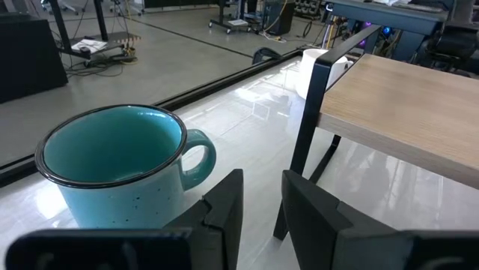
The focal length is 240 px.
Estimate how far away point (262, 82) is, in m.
0.554
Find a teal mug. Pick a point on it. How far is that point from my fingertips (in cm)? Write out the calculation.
Where the fingertips would meet: pixel (264, 179), depth ≈ 11.0 cm
Teal mug: pixel (120, 172), depth ≈ 25.2 cm
Forward = object depth - fingertip depth = 25.2 - 11.0 = 14.2 cm
Right of the fingertips ≈ -13.7 cm
Down from the fingertips ≈ 1.8 cm
Total distance = √(forward² + right² + down²) = √(14.2² + (-13.7)² + 1.8²) = 19.8 cm
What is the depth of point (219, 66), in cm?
233.7
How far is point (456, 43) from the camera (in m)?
0.544
